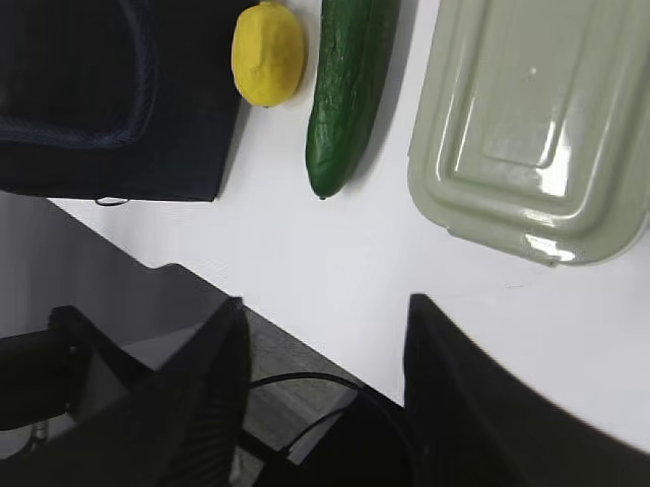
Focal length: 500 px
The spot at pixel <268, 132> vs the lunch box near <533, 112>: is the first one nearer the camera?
No

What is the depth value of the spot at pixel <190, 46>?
About 33.4 cm.

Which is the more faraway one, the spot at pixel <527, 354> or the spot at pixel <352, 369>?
The spot at pixel <352, 369> is more distant.

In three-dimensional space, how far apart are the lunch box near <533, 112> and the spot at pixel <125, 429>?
Estimated: 18.3 cm.

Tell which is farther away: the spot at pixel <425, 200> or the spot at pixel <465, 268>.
Farther: the spot at pixel <465, 268>

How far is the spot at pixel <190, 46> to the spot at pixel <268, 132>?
Somewhere around 8.3 cm.

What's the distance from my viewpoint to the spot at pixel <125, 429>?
Maybe 6.8 cm.

